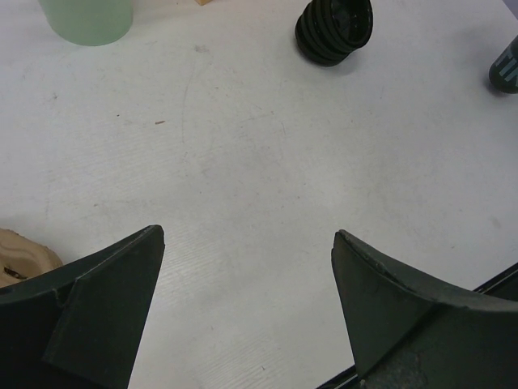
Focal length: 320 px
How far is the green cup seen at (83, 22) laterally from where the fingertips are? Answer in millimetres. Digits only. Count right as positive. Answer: -206
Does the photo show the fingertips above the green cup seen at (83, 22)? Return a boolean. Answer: false
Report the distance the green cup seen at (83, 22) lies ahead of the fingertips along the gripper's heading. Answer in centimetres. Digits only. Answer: 31.2
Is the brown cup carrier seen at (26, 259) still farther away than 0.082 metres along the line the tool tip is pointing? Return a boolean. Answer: false
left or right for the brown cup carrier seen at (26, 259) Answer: left
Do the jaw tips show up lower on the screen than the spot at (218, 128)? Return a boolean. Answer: true
